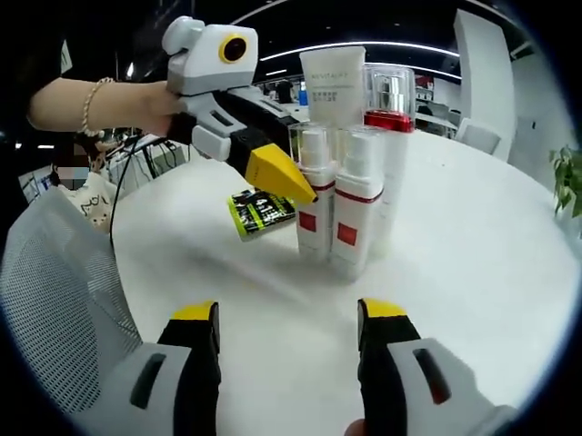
For this image, determine the depth of the white tube @ (334, 83).
(1) 18.5cm (2) 12.9cm
(2)
Find the distance between the spot at (299, 357) and the camera.
(1) 7.1cm (2) 10.9cm
(2)
Is the red collar @ (388, 121) less than 20cm out from the lens?
(1) Yes (2) No
(1)
How far does the camera sit from the spot at (263, 255)?
(1) 19.6cm (2) 10.3cm
(1)
how far between the white tube @ (334, 83) and the red collar @ (388, 121)
(1) 11.0cm (2) 6.0cm
(2)
Checking: how far is the spot at (371, 194) from my camera right now?
(1) 10.6cm (2) 5.3cm
(1)
What's the camera depth reading for the spot at (261, 294)?
(1) 10.3cm (2) 36.6cm (3) 15.7cm (4) 24.0cm
(3)
I want to know how far the spot at (189, 204) is from the camera.
(1) 14.3cm (2) 148.0cm (3) 67.9cm (4) 31.1cm
(4)
